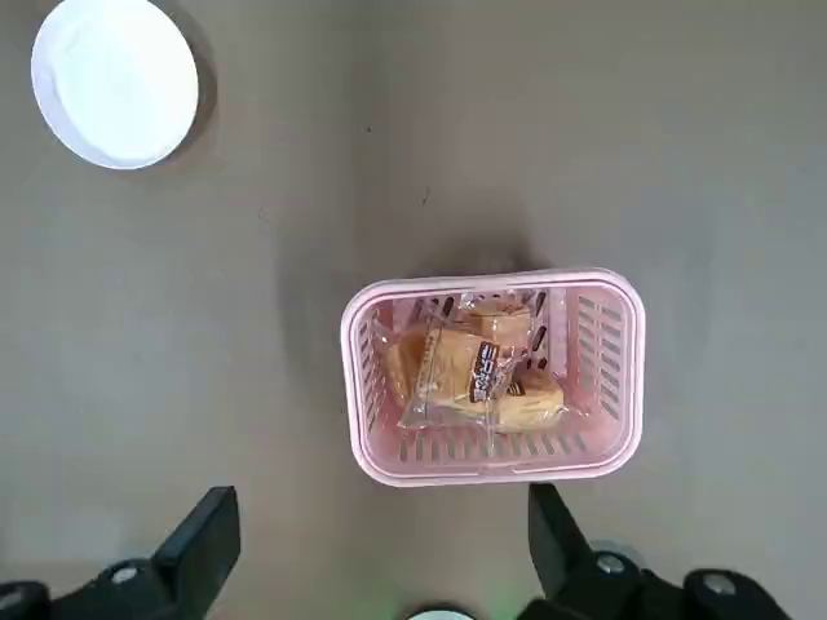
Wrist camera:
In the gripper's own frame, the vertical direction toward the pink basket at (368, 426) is down.
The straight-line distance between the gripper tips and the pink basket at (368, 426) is 34.0 cm.
